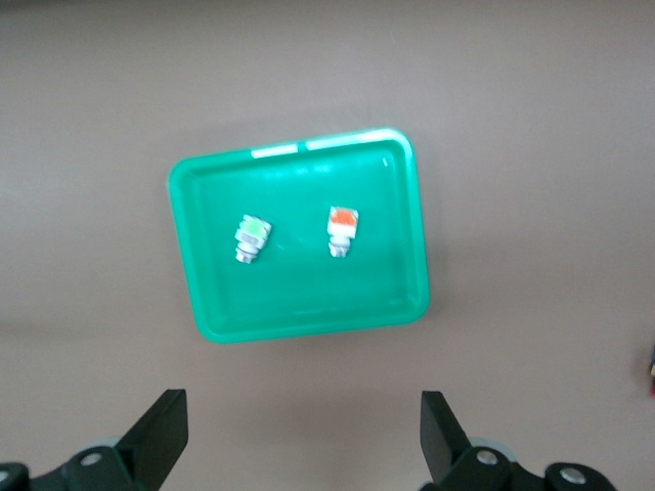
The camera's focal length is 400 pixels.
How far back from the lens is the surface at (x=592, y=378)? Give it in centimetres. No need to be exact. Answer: 57 centimetres
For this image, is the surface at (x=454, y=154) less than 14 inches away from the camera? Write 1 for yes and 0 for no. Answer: 0
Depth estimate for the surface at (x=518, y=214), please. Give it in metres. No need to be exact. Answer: 0.54 metres
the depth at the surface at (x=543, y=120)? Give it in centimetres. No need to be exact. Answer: 52 centimetres
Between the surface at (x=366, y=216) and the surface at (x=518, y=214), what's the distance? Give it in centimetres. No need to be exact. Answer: 21 centimetres
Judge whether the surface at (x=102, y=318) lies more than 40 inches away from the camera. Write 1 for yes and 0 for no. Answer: 0
